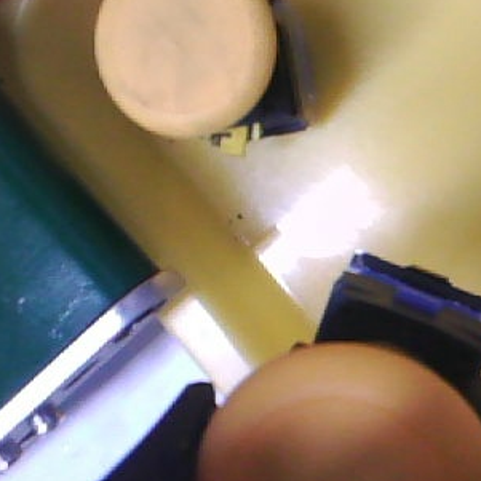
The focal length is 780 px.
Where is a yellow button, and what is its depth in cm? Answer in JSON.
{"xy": [184, 42], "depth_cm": 16.2}
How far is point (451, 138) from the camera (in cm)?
23.3
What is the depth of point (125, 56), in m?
0.16
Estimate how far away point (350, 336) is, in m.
0.12
